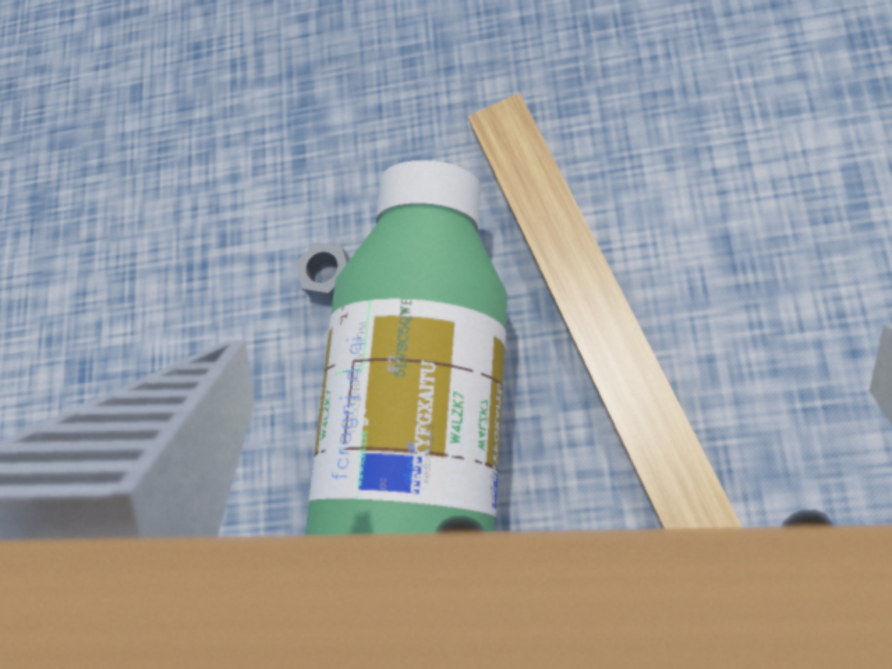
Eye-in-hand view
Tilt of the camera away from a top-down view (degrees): 21
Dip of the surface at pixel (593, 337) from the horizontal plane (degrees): 0
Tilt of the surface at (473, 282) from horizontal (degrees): 47
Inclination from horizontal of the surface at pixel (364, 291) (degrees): 23
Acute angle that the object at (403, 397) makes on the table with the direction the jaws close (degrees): 85
